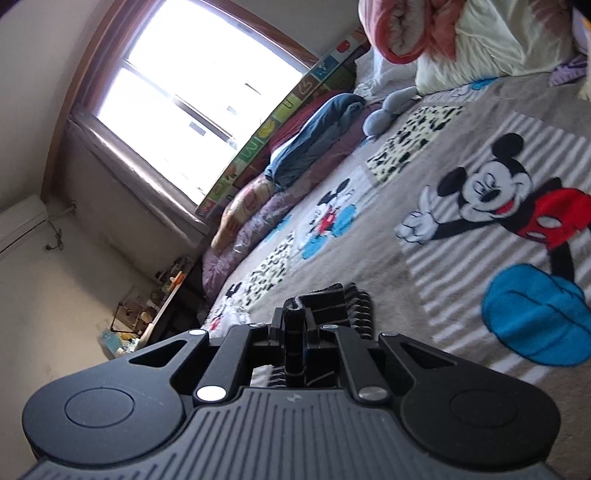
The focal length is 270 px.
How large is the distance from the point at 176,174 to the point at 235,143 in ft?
1.632

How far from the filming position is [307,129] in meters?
1.137

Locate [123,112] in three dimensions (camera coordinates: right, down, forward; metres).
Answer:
(-1.265, -1.023, 1.575)

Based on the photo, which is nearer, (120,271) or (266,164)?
(266,164)

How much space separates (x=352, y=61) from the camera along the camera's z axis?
1.244 m

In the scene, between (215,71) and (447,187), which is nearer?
(447,187)

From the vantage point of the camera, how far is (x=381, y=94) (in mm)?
937

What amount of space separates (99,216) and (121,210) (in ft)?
0.992

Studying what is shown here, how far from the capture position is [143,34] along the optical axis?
128.7 cm

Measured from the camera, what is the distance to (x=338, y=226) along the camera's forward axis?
24.33 inches

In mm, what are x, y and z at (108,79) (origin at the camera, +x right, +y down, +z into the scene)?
(-1380, -1269, 1411)

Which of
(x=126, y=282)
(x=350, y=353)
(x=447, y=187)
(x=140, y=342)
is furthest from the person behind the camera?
(x=126, y=282)

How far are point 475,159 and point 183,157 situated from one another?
1.821 meters

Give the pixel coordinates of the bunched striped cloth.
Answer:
(332,298)

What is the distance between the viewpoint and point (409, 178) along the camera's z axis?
0.464 m

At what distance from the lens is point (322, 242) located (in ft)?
2.080

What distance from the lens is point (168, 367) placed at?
6.1cm

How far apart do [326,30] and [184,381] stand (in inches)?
67.93
